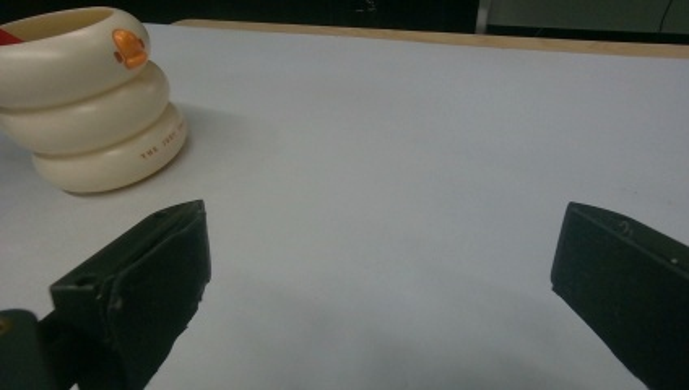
As seen in the photo, which lies farther from the camera: the holder @ (x=93, y=101) or the surface at (x=527, y=106)?
The surface at (x=527, y=106).

how far the holder @ (x=93, y=101) from the surface at (x=283, y=218)
(Unit: cm)
13.2 cm.

How far apart are the surface at (x=527, y=106) and the surface at (x=658, y=205) in real space, point to point, in cm?
11.9 cm.

Along the viewing direction, how far away is the surface at (x=351, y=200), in cm?
21.7 cm.

How far apart are the surface at (x=216, y=298) and the surface at (x=551, y=363) in real space, point to point, in cm?
14.9 cm.

Estimate the distance that separates the surface at (x=567, y=148) and the surface at (x=351, y=200). (Unit: cm)
15.0 cm.

With the surface at (x=658, y=205) as zero, what's the depth of the surface at (x=567, y=148), in cm?
4.4 cm.

